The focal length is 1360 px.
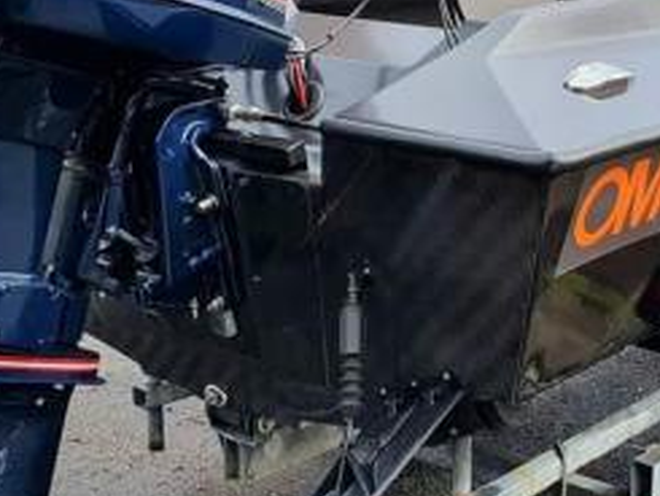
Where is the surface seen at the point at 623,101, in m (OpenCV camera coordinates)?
(0.58, -0.29, 2.68)

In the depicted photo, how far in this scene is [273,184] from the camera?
105 inches

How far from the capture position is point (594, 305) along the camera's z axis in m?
2.75

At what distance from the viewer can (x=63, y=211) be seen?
8.17 ft

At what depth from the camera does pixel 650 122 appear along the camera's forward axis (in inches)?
105

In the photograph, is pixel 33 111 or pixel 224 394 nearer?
pixel 33 111

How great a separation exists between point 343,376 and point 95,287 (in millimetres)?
532

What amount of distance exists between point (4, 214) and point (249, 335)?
700mm

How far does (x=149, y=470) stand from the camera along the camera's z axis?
415 centimetres

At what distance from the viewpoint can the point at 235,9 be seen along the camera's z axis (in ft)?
8.49

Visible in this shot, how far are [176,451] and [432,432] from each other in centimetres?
173

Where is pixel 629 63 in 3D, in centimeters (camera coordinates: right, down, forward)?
(64, -39, 287)

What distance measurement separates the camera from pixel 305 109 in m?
2.93

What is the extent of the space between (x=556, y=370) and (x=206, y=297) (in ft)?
2.37

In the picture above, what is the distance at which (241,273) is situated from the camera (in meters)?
2.81

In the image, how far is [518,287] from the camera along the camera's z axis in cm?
250

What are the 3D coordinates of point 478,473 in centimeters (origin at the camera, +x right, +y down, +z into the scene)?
(37, 56, 339)

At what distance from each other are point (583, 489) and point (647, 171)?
853 mm

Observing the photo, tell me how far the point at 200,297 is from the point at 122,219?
269mm

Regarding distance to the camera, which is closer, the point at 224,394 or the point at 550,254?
the point at 550,254

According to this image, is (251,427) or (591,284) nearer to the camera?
(591,284)
